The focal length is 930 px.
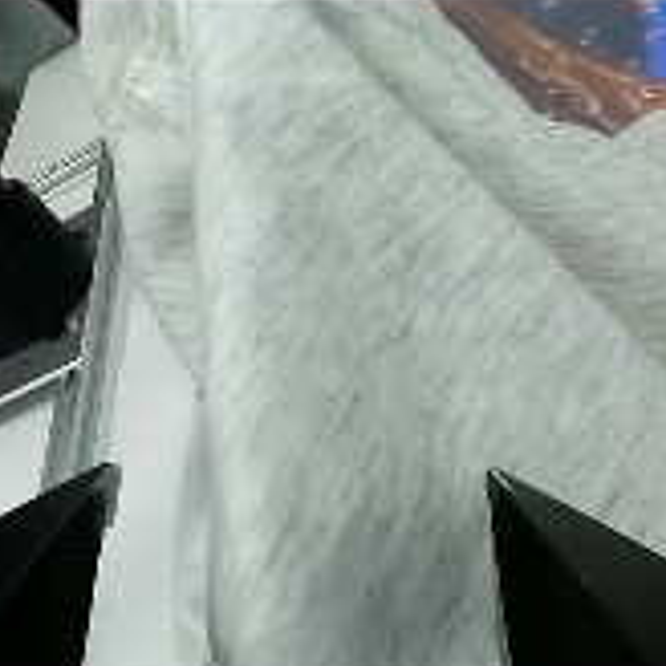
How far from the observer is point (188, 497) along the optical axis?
486 millimetres

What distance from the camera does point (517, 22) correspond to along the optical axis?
1.995 feet

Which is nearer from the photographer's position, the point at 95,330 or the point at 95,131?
the point at 95,330

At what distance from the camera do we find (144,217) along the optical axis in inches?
10.03

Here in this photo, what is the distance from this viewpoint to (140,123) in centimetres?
24.8

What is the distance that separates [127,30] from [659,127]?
0.947 feet

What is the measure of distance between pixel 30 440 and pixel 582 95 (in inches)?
15.76

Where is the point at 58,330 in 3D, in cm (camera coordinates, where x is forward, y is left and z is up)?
(64.9, 19.3, 0.2)

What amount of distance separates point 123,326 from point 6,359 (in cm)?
9.3

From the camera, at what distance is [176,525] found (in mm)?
482

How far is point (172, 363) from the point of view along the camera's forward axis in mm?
584

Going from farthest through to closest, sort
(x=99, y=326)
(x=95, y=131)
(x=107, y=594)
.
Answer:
1. (x=95, y=131)
2. (x=99, y=326)
3. (x=107, y=594)

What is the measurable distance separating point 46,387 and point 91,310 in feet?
0.205

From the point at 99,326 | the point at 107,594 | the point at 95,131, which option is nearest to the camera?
the point at 107,594

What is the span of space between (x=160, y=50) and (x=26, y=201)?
0.433 metres

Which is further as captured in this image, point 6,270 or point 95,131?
point 95,131

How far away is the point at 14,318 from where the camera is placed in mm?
639

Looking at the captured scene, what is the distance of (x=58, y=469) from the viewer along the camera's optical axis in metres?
0.562

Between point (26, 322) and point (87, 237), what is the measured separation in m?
0.109

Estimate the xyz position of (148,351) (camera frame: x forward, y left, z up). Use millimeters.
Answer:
(607, 121, -12)

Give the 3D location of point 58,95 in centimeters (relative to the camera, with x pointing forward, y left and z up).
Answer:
(105.2, 30.8, 26.7)

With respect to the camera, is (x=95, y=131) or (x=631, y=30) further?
(x=95, y=131)

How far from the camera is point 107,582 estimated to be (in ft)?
1.571
